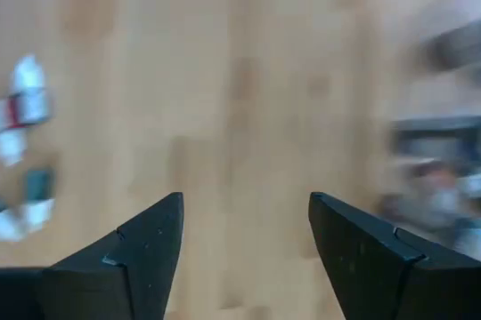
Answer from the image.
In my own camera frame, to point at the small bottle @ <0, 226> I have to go down.
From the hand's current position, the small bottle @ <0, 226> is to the left.
